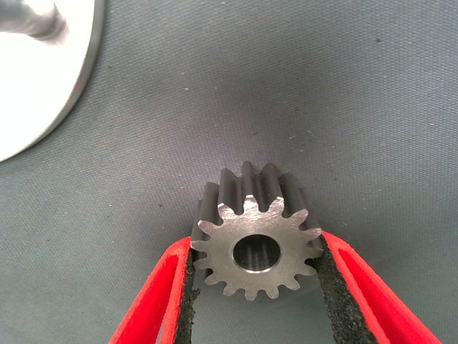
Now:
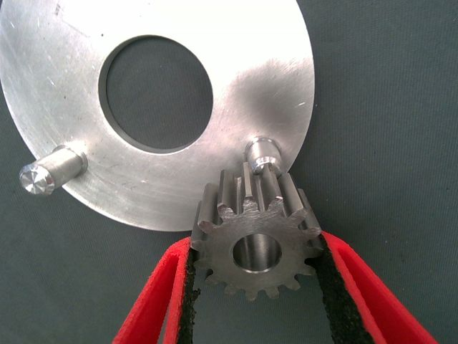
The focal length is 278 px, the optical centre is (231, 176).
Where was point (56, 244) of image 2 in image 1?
out of view
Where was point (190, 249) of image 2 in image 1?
on the gripper
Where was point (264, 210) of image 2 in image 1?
moved
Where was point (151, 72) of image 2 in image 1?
out of view
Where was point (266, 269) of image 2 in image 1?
moved
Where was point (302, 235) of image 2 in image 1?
on the gripper
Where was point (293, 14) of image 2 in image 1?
out of view
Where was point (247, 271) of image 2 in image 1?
moved
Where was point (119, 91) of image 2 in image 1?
out of view
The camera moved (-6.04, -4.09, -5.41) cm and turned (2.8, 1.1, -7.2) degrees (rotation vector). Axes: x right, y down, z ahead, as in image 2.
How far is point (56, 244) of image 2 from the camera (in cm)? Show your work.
In image 1: out of view, so can't triangulate
Estimated depth: about 16.1 cm
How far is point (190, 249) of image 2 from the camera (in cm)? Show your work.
In image 1: it moves with the camera, so can't triangulate
Estimated depth: about 8.5 cm
